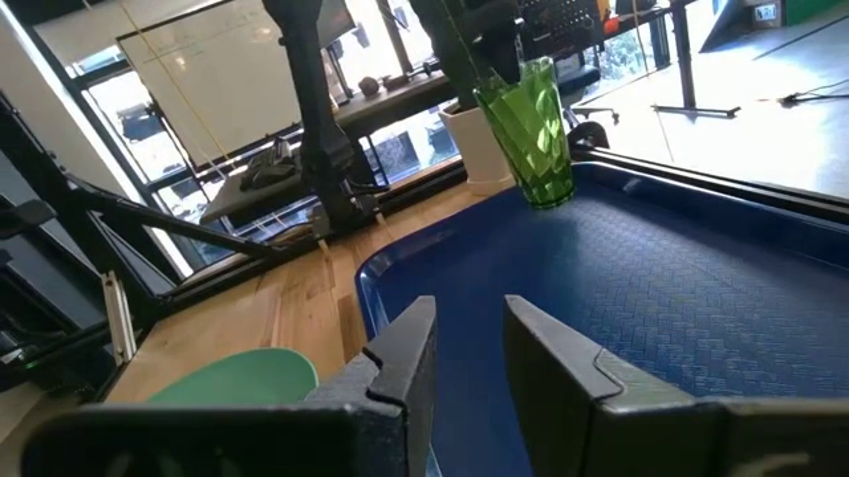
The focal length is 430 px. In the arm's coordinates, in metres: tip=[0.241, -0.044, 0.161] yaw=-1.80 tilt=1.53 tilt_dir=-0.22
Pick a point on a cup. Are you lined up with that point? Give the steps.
Cup: at (532, 127)
Where the gripper would land if it went straight down: below the image
Offset right in the image ~ 0.098 m
Offset up in the image ~ 0.409 m
Image right, in the arm's axes = (cos(yaw), sin(yaw)) = (cos(-1.80), sin(-1.80)) = (-0.227, -0.974)
Image up, in the arm's axes = (-sin(yaw), cos(yaw)) = (0.974, -0.227)
Move = offset right * image right + offset up * image up = 0.098 * (-0.227, -0.974) + 0.409 * (0.974, -0.227) = (0.376, -0.188) m
Target = tip + move = (0.241, -0.044) + (0.376, -0.188) = (0.617, -0.232) m
Length of the move = sqrt(0.376**2 + (-0.188)**2) = 0.420 m
Lined up (within 0.02 m)? 0.420 >= 0.02, so no
